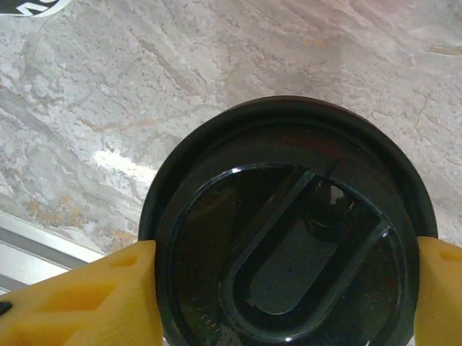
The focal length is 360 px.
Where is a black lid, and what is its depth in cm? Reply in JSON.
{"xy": [284, 232], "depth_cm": 8.8}
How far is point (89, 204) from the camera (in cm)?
22.1
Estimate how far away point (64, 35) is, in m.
0.212
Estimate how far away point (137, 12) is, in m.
0.209
